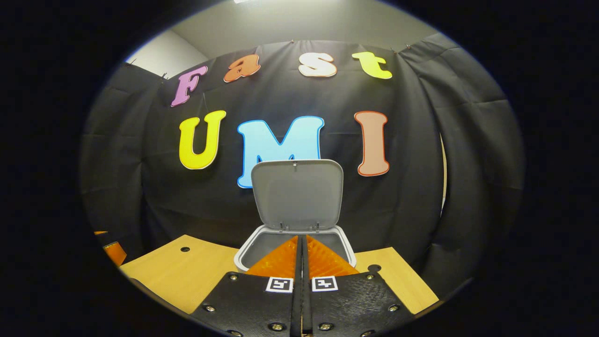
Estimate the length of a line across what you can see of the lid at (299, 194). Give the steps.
Actual size ≈ 19.8 cm
Edges: (254, 196), (341, 194)
Size in the image = √((341 − 254)² + (196 − 194)²) = 87 px
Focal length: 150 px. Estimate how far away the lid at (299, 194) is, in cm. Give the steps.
Distance = focal length × actual size ÷ size in the image = 150 × 19.8 ÷ 87 = 34.1 cm
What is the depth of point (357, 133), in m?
0.539
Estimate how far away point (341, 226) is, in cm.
56.5
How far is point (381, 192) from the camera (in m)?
0.555
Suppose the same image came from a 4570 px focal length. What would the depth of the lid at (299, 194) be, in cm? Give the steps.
Distance = focal length × actual size ÷ size in the image = 4570 × 19.8 ÷ 87 = 1040.1 cm
